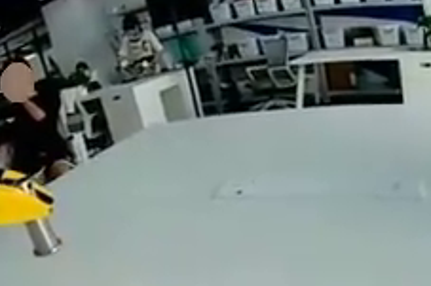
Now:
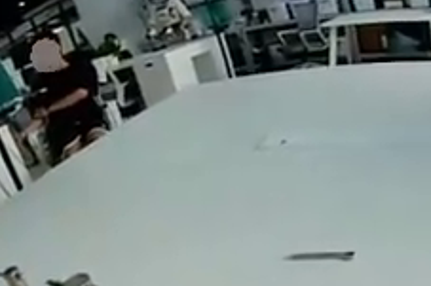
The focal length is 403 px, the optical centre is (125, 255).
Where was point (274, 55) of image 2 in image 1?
[242, 91]
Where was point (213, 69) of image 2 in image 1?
[181, 103]
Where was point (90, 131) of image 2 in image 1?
[54, 163]
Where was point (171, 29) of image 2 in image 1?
[143, 62]
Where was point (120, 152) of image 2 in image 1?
[80, 193]
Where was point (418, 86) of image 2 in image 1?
[381, 129]
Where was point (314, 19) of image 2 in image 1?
[283, 56]
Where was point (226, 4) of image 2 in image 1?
[197, 38]
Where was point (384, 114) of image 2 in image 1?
[344, 162]
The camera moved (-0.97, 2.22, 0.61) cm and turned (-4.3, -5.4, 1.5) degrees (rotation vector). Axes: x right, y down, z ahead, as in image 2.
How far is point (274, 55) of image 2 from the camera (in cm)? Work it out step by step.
Match in image 1: (242, 91)
Lens distortion: too large to triangulate
Estimated depth: about 440.3 cm
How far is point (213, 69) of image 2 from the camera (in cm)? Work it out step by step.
Match in image 1: (181, 103)
Lens distortion: too large to triangulate
Estimated depth: about 367.7 cm
